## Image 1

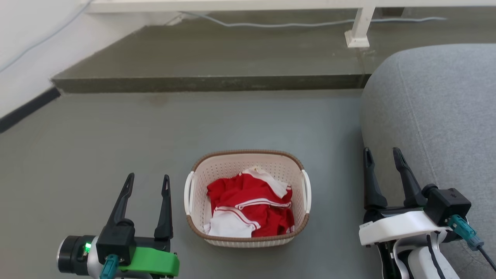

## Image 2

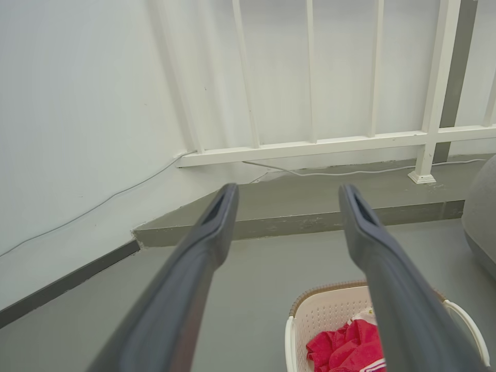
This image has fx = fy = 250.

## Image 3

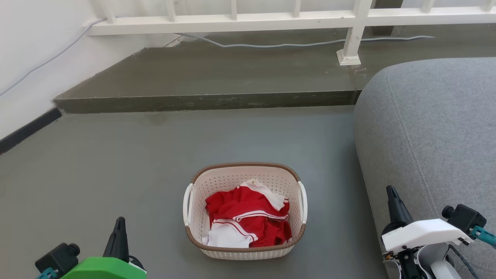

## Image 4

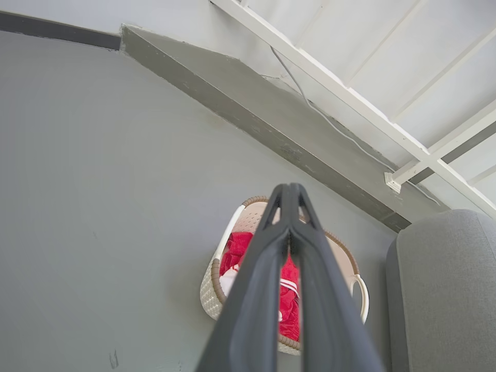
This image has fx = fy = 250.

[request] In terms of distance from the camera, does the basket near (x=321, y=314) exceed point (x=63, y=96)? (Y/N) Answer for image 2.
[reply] N
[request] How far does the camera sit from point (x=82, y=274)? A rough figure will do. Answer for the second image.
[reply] 31 in.
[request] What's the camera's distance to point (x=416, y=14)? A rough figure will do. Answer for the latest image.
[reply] Estimated at 22 in.
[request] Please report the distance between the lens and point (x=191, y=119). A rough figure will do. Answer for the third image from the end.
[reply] Looks like 32 in.
